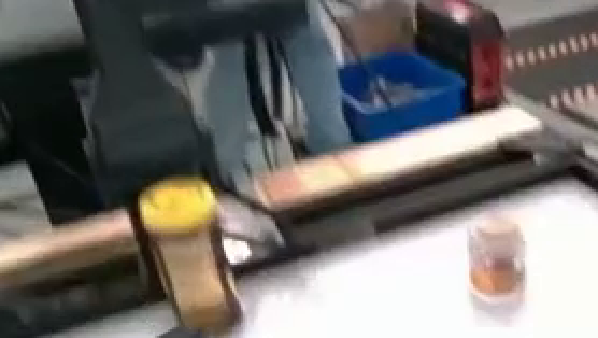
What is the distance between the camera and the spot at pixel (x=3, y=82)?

I'd say 81 cm.

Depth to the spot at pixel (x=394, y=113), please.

Roughly 250 cm from the viewpoint.

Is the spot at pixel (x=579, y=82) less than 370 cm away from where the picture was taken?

yes

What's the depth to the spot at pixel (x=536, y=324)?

Roughly 47 cm from the viewpoint.

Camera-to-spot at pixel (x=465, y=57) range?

Somewhere near 273 cm.

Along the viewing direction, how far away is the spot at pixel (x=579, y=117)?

Close to 257 cm.

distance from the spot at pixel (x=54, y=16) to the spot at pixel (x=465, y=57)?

It comes to 212 cm.

